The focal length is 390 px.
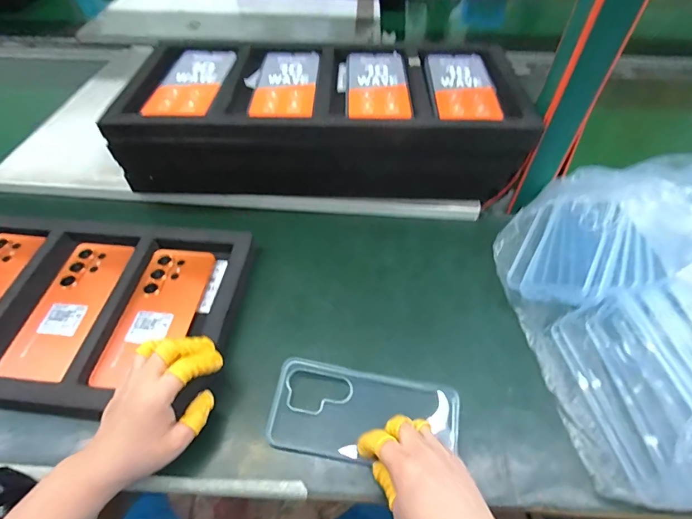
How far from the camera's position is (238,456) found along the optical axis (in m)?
0.360

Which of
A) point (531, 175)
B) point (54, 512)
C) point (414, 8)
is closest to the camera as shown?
point (54, 512)

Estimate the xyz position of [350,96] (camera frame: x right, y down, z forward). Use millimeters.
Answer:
(6, -197, 476)

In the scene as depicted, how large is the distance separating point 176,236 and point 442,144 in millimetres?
337

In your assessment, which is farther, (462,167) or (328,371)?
(462,167)

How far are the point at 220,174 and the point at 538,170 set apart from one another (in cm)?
40.2

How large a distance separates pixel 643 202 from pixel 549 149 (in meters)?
0.122

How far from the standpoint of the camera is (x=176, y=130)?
16.90 inches

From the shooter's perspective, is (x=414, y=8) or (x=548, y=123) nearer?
(x=548, y=123)

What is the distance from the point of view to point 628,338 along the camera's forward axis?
0.377 metres

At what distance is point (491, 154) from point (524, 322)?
0.192 m

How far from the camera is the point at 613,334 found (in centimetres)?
39.0

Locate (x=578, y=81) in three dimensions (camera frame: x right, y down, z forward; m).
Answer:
(0.239, -0.183, 0.403)

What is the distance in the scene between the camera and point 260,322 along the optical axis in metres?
0.430

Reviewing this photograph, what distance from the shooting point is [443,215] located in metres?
0.532

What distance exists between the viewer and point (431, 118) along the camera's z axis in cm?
43.8

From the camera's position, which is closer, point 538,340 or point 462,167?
point 538,340

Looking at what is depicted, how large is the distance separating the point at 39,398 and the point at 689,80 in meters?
1.177

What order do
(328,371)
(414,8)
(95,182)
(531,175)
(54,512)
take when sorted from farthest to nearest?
1. (414,8)
2. (95,182)
3. (531,175)
4. (328,371)
5. (54,512)

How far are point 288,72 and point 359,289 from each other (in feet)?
0.988

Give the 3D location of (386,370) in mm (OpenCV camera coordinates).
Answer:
(41, 113, 401)

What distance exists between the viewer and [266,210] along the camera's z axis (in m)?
0.541

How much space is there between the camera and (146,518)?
21.22 inches
